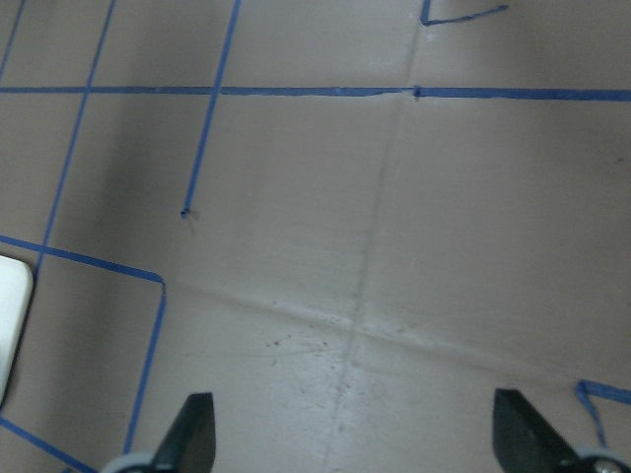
Query: Which is more close to camera, the point at (338, 117) or the point at (613, 328)?
Result: the point at (613, 328)
Query: How far is the point at (78, 339) from where the picture was taken?
Result: about 23.0 inches
Query: In this picture, how far from the camera is the point at (540, 301)?
Result: about 14.7 inches
